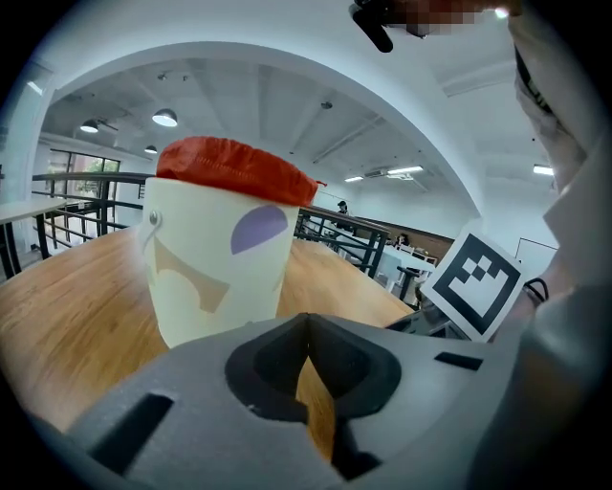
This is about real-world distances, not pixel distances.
What is the direct line distance between the spot at (387, 164) and the spot at (394, 167)?
=> About 0.8ft.
What is the direct line distance between the spot at (262, 141) and the spot at (249, 130)?
=> About 2.7ft.
What is the direct line distance between the spot at (433, 222) and the spot at (287, 117)?
=> About 17.9ft.
Which is the more distant of the spot at (387, 164) and the spot at (287, 117)?
=> The spot at (387, 164).
